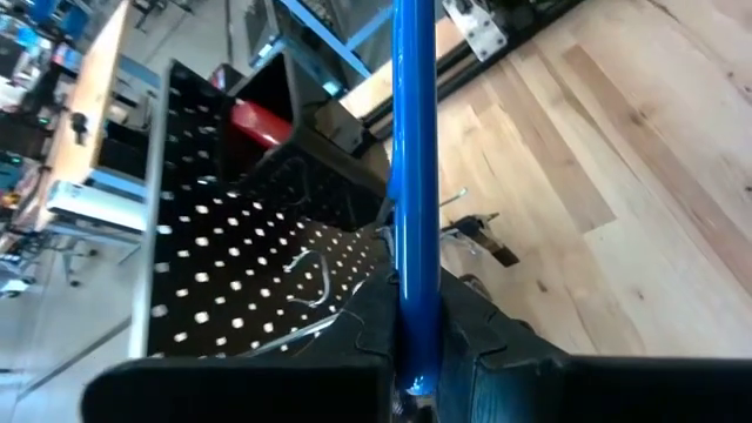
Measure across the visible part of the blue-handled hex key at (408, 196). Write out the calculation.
Actual size ≈ 1.0 cm
Edge pixels: (393, 197), (437, 196)
Apparent size = √((437 - 393)² + (197 - 196)²) = 44 px
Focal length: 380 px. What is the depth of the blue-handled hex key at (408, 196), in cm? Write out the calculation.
Distance from the camera = focal length · actual size / apparent size = 380 · 1.0 / 44 = 8.6 cm
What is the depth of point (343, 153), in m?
0.291
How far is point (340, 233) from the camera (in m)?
0.413
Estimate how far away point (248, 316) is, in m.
0.249
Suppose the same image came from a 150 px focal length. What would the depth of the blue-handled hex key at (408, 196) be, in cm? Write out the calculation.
Distance from the camera = focal length · actual size / apparent size = 150 · 1.0 / 44 = 3.4 cm
